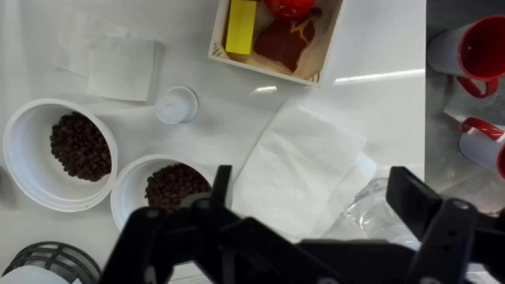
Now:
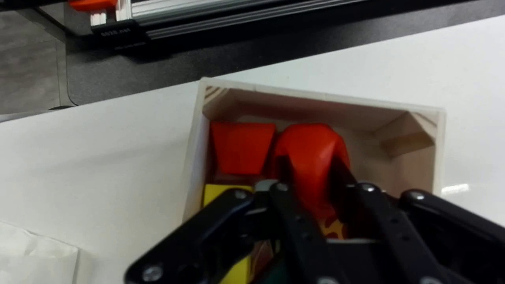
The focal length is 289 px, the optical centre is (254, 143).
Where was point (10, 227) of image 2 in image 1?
[113, 25]
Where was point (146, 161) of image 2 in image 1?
out of view
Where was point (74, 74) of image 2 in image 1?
out of view
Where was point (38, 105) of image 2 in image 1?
out of view
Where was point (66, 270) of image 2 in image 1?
[149, 49]
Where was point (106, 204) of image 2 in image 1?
[167, 14]
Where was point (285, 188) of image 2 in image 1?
on the gripper
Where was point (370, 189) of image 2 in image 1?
on the gripper
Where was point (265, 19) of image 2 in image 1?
out of view
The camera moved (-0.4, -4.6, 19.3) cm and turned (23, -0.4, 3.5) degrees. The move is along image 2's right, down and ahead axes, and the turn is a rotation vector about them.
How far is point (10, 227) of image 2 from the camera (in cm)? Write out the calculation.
Match in image 1: (113, 25)
Lens distortion: small
With the camera's turn undone = (113, 25) rotated by (-23, 0.4, -3.5) degrees = (122, 155)
Parallax in x = 122 - 10 = 112 px
Pixels from centre = 122 - 254 = -132 px
Depth = (focal length * move right - pixels from centre * move ahead) / parallax = (289 * (-0.4) - (-132) * 19.3) / 112 = (-115.6 - (-2547.6)) / 112 = 2432 / 112 = 21.7 cm
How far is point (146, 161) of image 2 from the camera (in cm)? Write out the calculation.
Match in image 1: out of view, so can't triangulate
Depth: about 22.1 cm
